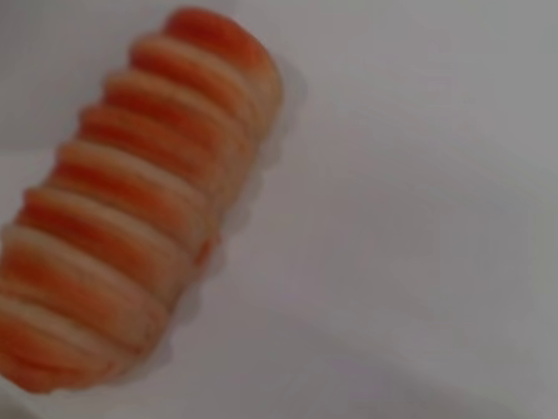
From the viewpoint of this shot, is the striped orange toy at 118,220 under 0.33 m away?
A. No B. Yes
B.

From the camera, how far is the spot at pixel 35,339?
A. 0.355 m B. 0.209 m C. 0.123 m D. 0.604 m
B.

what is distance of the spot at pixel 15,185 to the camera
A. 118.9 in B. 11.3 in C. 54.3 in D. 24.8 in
B.

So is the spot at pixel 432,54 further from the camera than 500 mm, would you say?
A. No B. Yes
A.

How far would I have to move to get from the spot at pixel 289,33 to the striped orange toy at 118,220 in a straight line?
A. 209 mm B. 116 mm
B.

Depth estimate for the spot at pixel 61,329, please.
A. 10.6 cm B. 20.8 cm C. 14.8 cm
B.

